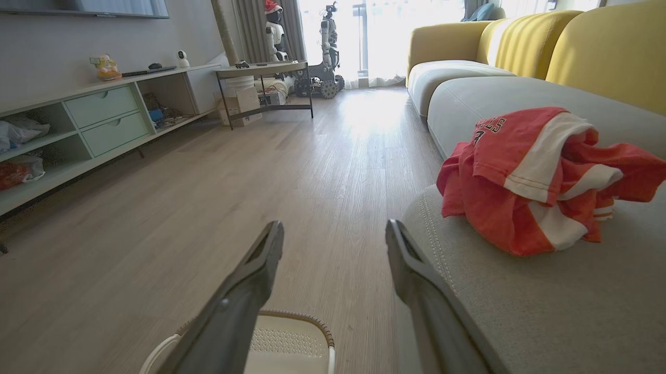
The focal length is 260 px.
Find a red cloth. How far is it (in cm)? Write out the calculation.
Position in the image: (528, 179)
Opposite edges: (511, 253), (581, 118)
Size in pixels = √((581 - 511)² + (253 - 118)²) = 152 px
Physical size ≈ 15.0 cm
Distance = focal length × physical size / size in pixels = 260 × 15.0 / 152 = 25.7 cm
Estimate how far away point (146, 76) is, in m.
1.73
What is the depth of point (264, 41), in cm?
352.9
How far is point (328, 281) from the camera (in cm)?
74.5
